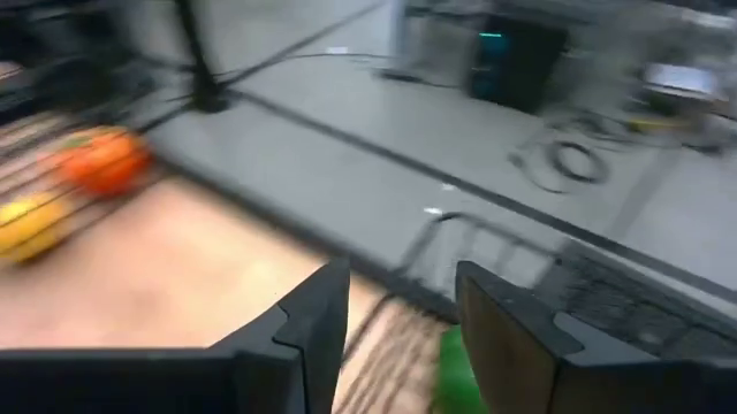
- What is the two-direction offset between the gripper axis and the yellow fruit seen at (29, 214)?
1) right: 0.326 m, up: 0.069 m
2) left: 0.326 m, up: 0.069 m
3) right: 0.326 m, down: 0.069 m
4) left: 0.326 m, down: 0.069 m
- 4
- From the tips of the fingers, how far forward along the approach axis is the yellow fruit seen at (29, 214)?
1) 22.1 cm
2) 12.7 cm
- 1
